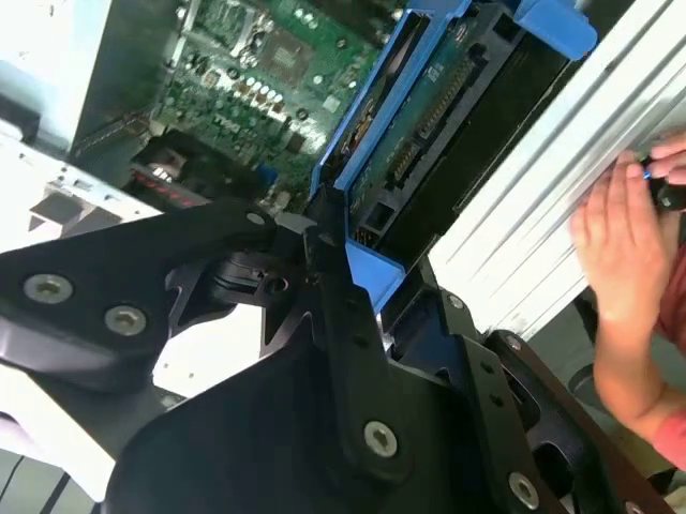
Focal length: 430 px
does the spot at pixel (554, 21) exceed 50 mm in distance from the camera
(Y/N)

Y

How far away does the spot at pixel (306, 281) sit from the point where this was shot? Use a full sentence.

In this image, the depth of the spot at pixel (306, 281) is roughly 99 mm.

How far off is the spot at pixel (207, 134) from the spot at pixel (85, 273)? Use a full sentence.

The spot at pixel (85, 273) and the spot at pixel (207, 134) sit about 397 mm from each other.

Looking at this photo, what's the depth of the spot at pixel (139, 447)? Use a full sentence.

The scene depth at the spot at pixel (139, 447) is 55 mm.

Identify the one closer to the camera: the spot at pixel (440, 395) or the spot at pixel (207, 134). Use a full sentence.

Of the spot at pixel (440, 395) and the spot at pixel (207, 134), nearest the camera position is the spot at pixel (440, 395).

